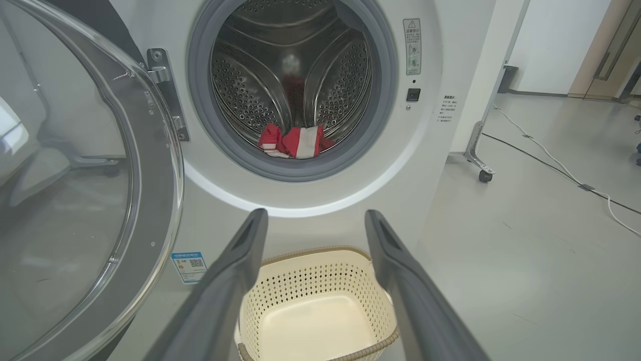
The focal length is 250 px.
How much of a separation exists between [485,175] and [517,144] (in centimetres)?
59.4

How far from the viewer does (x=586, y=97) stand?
94.45 inches

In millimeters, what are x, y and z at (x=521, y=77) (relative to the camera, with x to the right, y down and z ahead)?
(1976, -959, 2308)

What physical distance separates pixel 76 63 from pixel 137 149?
0.325ft

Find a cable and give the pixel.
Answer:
(551, 166)

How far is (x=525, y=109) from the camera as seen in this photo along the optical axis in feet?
6.479

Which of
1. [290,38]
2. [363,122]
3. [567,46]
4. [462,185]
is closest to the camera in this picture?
[363,122]

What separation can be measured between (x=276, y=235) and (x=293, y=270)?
3.36 inches

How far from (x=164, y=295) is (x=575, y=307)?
1008 mm

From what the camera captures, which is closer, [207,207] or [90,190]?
[90,190]

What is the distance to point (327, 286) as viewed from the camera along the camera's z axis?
0.566 metres

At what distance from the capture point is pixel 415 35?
349mm

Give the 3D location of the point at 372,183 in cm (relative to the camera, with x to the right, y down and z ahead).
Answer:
(10.4, 1.7, 48.3)

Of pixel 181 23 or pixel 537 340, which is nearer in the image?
pixel 181 23

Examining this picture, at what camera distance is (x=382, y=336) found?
451mm

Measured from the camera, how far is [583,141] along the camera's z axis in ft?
4.863

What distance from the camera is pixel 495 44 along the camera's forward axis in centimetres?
89.4

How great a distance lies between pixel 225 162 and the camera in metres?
0.423
